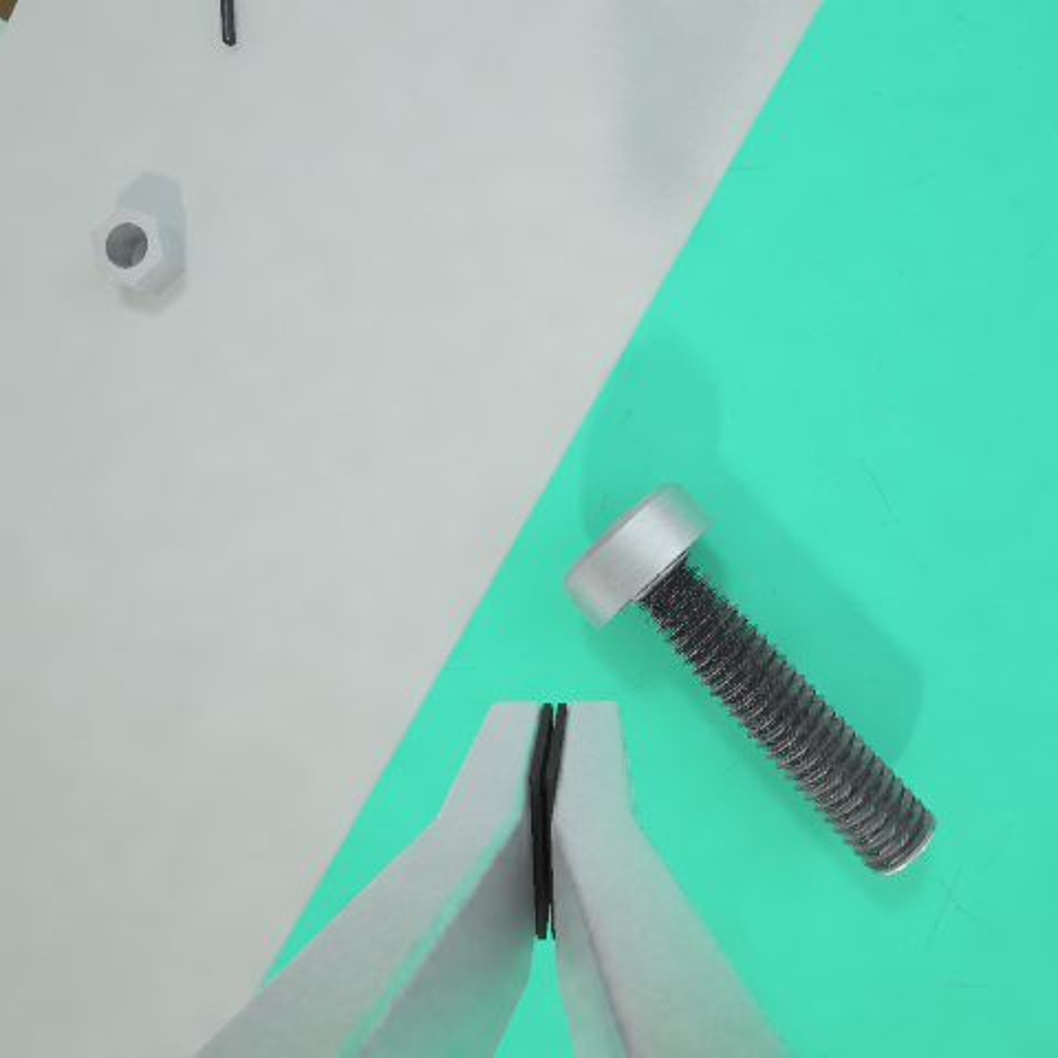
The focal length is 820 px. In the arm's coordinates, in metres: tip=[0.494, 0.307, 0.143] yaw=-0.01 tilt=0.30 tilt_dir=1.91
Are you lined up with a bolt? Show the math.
Bolt: at (750, 677)
Spot straight below the gripper: (625, 670)
Gap right in the image ≈ 0.031 m
Gap up in the image ≈ 0.003 m
Image right, in the arm's axes = (cos(yaw), sin(yaw)) = (cos(-0.01), sin(-0.01)) = (1.000, -0.010)
Image up, in the arm's axes = (-sin(yaw), cos(yaw)) = (0.010, 1.000)
Move = gap right × image right + gap up × image up = 0.031 × (1.000, -0.010) + 0.003 × (0.010, 1.000) = (0.031, 0.003) m
New position = tip + move = (0.494, 0.307) + (0.031, 0.003) = (0.525, 0.310) m
Length of the move = √(0.031² + 0.003²) = 0.031 m
Lined up (within 0.02 m)? 0.031 ≥ 0.02, so no
